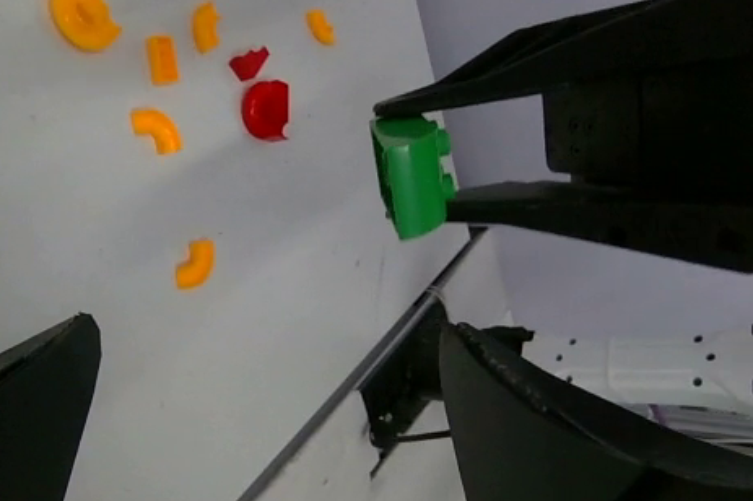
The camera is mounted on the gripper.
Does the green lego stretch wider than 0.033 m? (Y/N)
N
